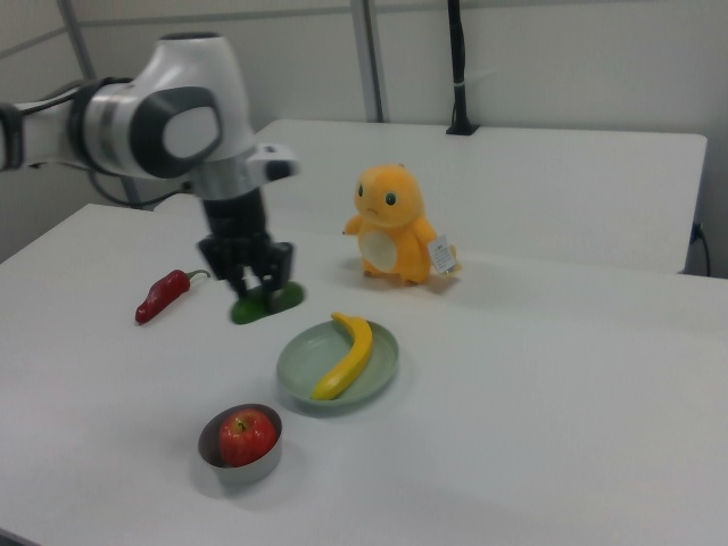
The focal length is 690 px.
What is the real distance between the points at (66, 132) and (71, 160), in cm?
3.3
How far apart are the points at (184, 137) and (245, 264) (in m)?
0.22
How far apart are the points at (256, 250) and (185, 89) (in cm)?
22.4
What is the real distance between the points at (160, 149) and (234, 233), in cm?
16.9
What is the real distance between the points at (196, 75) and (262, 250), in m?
0.23
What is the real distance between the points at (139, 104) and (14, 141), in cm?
12.9
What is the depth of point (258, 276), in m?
0.88
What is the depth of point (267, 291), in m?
0.89
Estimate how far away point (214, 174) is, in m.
0.79
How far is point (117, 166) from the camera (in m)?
0.71
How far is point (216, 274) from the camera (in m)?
0.92
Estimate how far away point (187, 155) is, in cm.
70.9
